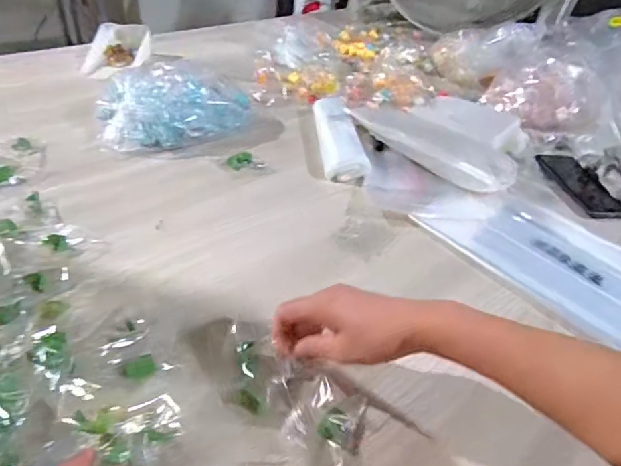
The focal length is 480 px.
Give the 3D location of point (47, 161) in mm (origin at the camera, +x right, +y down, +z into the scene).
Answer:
(-372, -101, 679)

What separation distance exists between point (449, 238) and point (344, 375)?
259 mm

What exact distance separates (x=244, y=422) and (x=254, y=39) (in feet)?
3.110

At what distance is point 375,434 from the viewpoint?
16.03 inches

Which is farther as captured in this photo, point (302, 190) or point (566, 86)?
point (566, 86)

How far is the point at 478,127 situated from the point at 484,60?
0.262 metres

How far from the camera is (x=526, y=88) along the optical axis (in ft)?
2.725

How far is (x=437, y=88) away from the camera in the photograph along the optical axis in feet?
3.075

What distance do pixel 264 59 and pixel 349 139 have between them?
379 millimetres

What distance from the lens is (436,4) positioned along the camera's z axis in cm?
113.8

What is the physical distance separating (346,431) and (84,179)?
1.580 feet

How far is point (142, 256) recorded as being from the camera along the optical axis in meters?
0.569

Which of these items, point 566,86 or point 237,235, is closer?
point 237,235

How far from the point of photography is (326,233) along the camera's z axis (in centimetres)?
61.1

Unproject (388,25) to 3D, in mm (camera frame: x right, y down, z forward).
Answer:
(204, -544, 1259)

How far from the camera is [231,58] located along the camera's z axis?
1112mm

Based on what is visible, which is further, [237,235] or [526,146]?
[526,146]

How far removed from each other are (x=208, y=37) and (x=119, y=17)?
31.99 inches

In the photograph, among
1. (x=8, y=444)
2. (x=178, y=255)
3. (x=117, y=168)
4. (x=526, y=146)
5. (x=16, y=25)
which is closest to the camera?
(x=8, y=444)

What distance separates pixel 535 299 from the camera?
0.538 m

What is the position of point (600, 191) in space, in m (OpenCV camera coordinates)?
(0.438, -0.062, 0.726)

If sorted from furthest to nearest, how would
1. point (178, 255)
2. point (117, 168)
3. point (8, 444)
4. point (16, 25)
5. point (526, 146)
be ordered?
point (16, 25), point (526, 146), point (117, 168), point (178, 255), point (8, 444)

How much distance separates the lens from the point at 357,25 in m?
1.212
